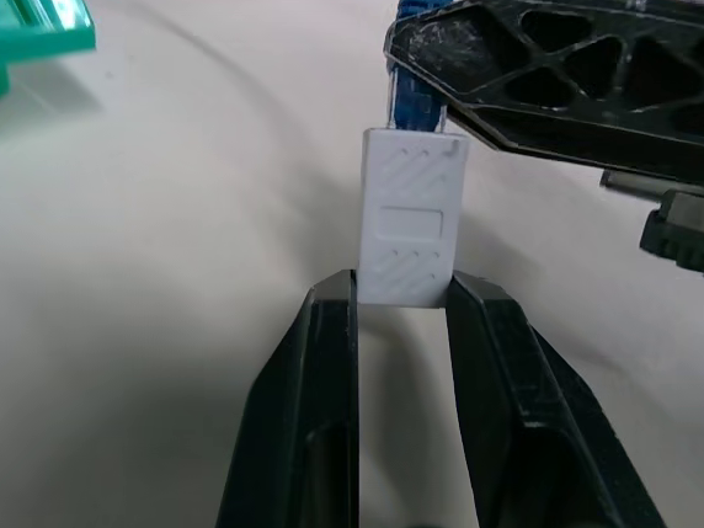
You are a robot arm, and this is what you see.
Prompt: How far back from the lens is pixel (549,51)?
Response: 7.2 centimetres.

Prompt: What's the camera's distance to pixel (512,235)?
Response: 16.7 centimetres.

Prompt: depth check: pixel (59,468) vs pixel (80,120), which is farther
Response: Pixel (80,120).

Prompt: What distance separates pixel (376,500) from the camera?
Response: 9.0 centimetres.

Prompt: Looking at this photo, what's the depth of pixel (465,366)?
Response: 8.0 centimetres.

Prompt: For this image, determine the depth of pixel (451,12).
Response: 7.6 centimetres.

